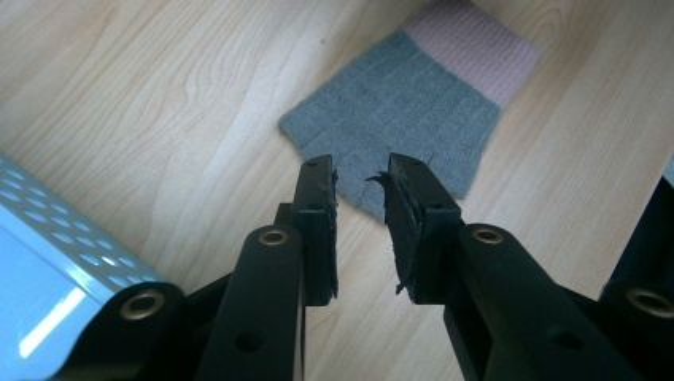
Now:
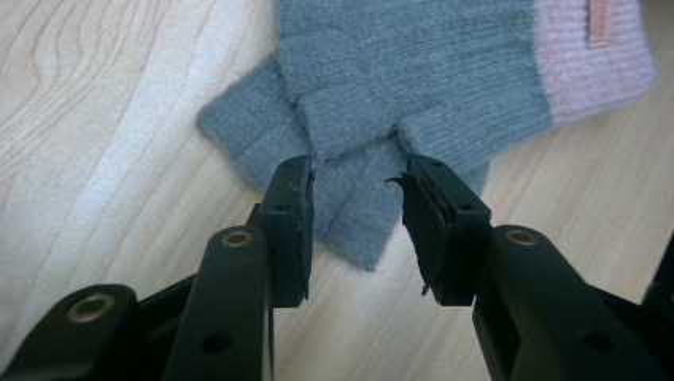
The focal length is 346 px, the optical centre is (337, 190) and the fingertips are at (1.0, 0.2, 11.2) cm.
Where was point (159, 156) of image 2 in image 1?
[253, 146]
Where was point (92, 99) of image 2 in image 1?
[215, 111]
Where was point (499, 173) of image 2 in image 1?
[489, 165]
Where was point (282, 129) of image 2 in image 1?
[332, 130]
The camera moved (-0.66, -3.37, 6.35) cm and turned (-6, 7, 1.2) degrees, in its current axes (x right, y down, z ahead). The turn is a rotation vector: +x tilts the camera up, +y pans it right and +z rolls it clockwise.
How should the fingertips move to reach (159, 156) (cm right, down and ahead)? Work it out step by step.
Same point in image 1: (253, 146)
Lens distortion: small
Corrected for the turn = (253, 146) rotated by (6, -7, -1.2) degrees = (203, 108)
Parallax in y = 108 − 156 = -48 px
Pixels from centre = 108 − 190 = -82 px
Depth = (focal length × move down − pixels from centre × move ahead) / parallax = (346 × (-3.37) − (-82) × 6.35) / (-48) = (-1166.02 − (-520.7)) / (-48) = -645.32 / (-48) = 13.4 cm
Right of the camera = (x − centre x) × depth / focal length = (159 − 337) × 13.4 / 346 = -6.9 cm
Down from the camera = (y − centre y) × depth / focal length = (156 − 190) × 13.4 / 346 = -1.3 cm
From the fingertips = (right, down, depth) − fingertips = (-6.9, -1.3, 13.4) − (1.0, 0.2, 11.2) = (-7.9, -1.5, 2.2) cm
Is that point where the fingertips would close? no
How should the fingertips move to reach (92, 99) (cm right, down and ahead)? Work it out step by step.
Same point in image 1: (215, 111)
Lens distortion: small
Corrected for the turn = (215, 111) rotated by (6, -7, -1.2) degrees = (158, 70)
Parallax in x = 158 − 92 = 66 px
Pixels from centre = 158 − 337 = -179 px
Depth = (focal length × move right − pixels from centre × move ahead) / parallax = (346 × (-0.66) − (-179) × 6.35) / 66 = (-228.36 − (-1136.65)) / 66 = 908.29 / 66 = 13.8 cm
Right of the camera = (x − centre x) × depth / focal length = (92 − 337) × 13.8 / 346 = -9.8 cm
Down from the camera = (y − centre y) × depth / focal length = (99 − 190) × 13.8 / 346 = -3.6 cm
From the fingertips = (right, down, depth) − fingertips = (-9.8, -3.6, 13.8) − (1.0, 0.2, 11.2) = (-10.8, -3.8, 2.6) cm
Is that point where the fingertips would close? no
